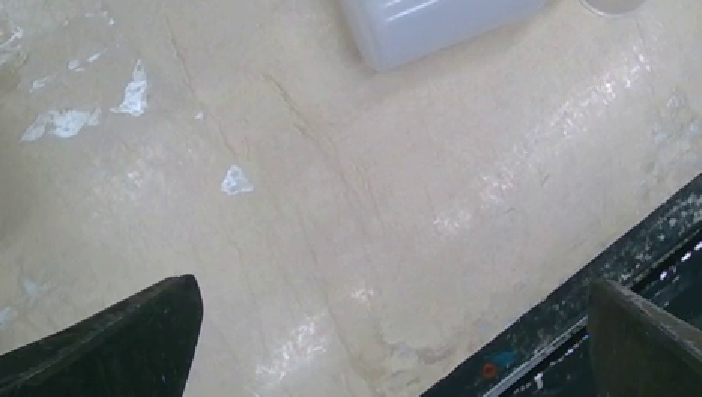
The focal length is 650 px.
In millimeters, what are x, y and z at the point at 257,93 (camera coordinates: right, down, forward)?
(-51, -58, 368)

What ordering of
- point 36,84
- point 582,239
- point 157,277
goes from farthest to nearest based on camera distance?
point 582,239
point 157,277
point 36,84

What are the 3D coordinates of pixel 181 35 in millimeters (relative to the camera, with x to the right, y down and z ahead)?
(-90, -88, 357)

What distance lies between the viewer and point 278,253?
388 millimetres

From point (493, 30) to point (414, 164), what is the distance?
0.304 feet

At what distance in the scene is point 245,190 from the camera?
37.8cm

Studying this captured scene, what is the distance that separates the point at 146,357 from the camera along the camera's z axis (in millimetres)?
124

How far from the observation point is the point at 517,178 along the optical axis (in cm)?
39.7

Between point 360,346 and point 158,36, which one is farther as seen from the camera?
point 360,346

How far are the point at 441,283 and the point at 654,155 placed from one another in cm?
16.3

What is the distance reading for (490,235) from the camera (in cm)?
40.2

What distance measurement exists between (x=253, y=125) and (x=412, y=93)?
93 mm

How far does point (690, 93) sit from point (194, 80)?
308 millimetres

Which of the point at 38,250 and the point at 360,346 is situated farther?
the point at 360,346

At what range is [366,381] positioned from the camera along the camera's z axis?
1.349ft

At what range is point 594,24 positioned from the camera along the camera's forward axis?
0.383 metres

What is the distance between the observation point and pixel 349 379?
16.13 inches

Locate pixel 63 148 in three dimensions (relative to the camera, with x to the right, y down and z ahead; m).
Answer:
(-0.152, -0.027, 0.362)

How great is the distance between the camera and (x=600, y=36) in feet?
1.262

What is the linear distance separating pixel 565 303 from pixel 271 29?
0.830ft

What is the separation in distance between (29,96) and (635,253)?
1.224ft

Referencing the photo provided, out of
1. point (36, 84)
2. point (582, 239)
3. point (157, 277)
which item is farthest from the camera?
point (582, 239)

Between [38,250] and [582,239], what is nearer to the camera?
[38,250]
